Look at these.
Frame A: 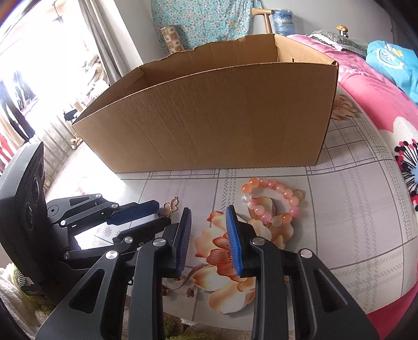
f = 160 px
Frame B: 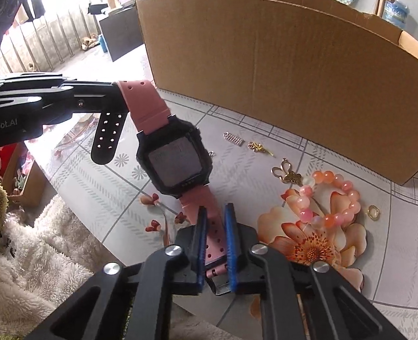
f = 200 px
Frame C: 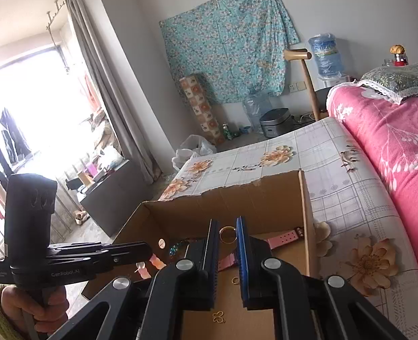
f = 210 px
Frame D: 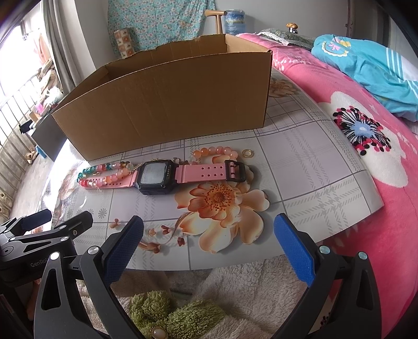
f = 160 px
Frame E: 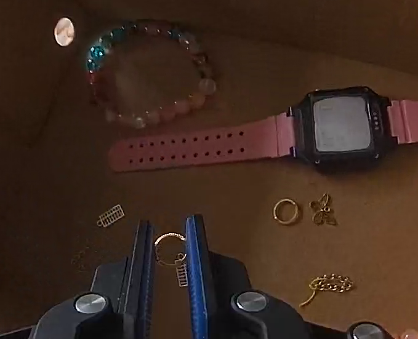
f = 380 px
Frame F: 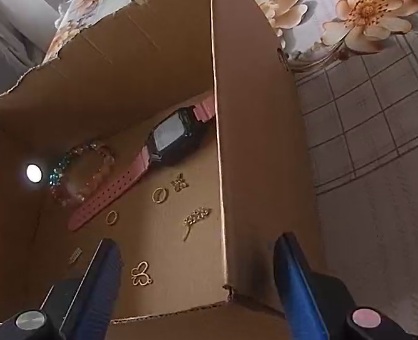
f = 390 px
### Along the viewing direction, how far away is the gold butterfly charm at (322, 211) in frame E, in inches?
7.4 inches

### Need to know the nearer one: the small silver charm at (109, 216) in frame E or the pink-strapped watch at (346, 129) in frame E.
The pink-strapped watch

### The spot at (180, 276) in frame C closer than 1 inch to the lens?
No

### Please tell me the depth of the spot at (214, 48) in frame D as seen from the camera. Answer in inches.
11.0 inches

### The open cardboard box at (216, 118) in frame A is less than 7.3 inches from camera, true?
Yes

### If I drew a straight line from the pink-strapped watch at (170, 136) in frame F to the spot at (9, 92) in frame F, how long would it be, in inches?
6.7 inches

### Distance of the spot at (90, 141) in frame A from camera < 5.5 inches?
No

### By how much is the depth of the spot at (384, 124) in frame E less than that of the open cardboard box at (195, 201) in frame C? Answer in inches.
6.6 inches

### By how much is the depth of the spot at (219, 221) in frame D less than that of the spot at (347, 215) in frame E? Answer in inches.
1.3 inches

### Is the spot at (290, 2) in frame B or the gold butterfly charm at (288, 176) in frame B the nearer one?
The gold butterfly charm at (288, 176) in frame B

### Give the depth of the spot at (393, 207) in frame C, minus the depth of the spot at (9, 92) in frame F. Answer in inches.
-4.3 inches

